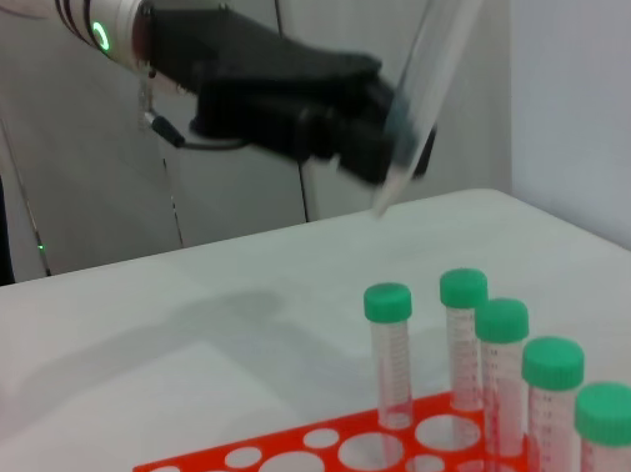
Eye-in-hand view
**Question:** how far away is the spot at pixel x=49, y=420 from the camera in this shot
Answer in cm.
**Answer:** 50cm

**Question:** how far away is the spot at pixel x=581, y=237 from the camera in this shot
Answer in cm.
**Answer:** 69cm

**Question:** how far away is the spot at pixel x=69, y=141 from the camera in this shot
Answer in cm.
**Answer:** 200cm

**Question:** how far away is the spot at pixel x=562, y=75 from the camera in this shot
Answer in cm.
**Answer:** 71cm

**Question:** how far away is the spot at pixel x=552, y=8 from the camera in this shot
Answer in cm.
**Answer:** 71cm

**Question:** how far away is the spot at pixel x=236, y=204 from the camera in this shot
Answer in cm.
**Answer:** 214cm

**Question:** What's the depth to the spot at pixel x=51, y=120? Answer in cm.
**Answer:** 197cm

